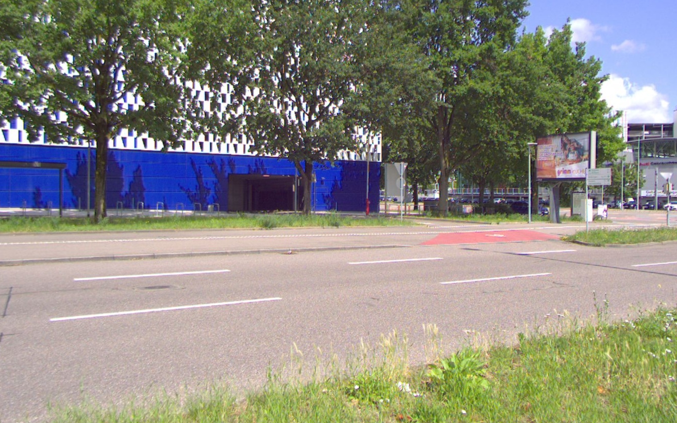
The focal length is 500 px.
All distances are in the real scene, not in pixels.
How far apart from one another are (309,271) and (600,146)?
3677 cm

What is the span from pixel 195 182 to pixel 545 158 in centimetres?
2484

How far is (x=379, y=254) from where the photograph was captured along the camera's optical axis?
13.4 metres

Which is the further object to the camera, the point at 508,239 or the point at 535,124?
the point at 535,124

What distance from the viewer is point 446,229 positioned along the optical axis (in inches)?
903

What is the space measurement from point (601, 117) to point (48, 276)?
4071 cm

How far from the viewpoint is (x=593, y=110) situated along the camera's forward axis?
4024 cm

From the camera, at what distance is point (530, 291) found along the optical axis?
790 cm

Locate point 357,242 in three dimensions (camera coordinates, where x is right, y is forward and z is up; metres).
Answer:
(0.61, 16.63, -0.98)

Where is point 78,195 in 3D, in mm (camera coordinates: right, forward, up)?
(-17645, 33176, 1032)

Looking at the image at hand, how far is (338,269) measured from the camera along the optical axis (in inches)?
406

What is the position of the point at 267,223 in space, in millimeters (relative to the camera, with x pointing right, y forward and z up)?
(-3086, 21497, -482)

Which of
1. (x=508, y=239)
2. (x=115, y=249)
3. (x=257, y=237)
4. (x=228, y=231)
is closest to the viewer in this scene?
(x=115, y=249)

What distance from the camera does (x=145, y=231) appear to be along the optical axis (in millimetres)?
17641

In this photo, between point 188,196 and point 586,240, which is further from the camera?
point 188,196

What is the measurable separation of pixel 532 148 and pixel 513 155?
524 centimetres

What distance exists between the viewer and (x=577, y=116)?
38.2 m

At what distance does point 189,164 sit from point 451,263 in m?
30.2

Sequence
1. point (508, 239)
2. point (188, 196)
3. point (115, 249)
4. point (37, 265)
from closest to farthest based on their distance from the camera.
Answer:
point (37, 265) < point (115, 249) < point (508, 239) < point (188, 196)

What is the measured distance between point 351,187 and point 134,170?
65.2 feet

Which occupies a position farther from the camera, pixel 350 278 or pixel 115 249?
pixel 115 249

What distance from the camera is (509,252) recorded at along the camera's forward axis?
14447 mm

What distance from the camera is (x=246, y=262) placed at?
442 inches
